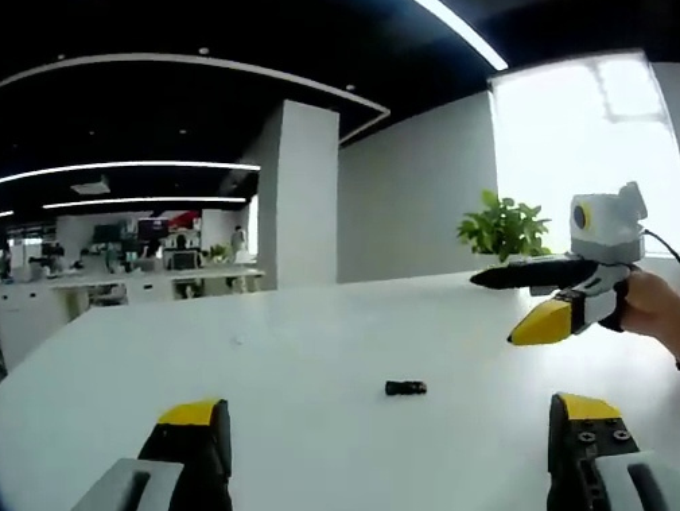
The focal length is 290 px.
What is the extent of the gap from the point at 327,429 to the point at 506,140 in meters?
2.61

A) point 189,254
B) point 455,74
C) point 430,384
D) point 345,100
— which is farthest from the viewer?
point 189,254

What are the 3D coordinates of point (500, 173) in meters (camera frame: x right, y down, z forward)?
(1.301, -0.705, 2.031)

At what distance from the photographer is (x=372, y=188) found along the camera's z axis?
314.2cm

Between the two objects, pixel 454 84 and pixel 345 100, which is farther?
pixel 345 100

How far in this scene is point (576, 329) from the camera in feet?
0.47

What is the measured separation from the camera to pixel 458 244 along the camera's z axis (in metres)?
2.33

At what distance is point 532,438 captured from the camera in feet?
0.47

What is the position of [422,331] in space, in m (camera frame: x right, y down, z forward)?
(0.139, 0.129, 0.463)

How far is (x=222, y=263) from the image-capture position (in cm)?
354.4

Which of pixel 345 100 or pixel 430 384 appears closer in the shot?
pixel 430 384

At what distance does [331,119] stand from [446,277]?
1945 mm

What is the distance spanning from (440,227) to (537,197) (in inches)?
36.34

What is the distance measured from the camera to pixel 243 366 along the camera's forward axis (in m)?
0.33

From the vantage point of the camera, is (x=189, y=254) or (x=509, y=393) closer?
(x=509, y=393)

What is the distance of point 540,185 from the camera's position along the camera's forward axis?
6.001 ft

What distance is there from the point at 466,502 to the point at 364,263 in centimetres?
315.4

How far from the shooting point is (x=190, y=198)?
464.3 cm

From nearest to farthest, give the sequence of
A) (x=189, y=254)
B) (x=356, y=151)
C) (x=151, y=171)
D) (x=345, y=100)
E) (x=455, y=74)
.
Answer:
(x=455, y=74), (x=345, y=100), (x=189, y=254), (x=356, y=151), (x=151, y=171)

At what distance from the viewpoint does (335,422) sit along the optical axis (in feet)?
0.68

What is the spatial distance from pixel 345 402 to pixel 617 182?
233.6cm

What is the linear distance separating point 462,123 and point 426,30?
37.37 inches

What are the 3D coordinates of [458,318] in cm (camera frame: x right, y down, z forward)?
(23.7, 12.8, 53.1)
